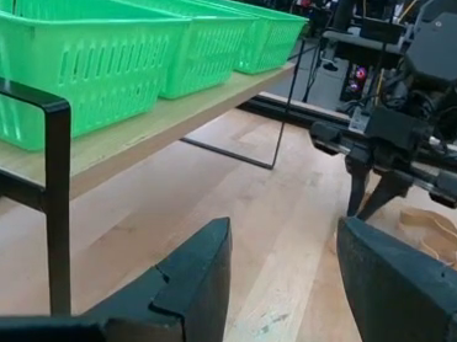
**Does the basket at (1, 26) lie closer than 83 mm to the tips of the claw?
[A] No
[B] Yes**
A

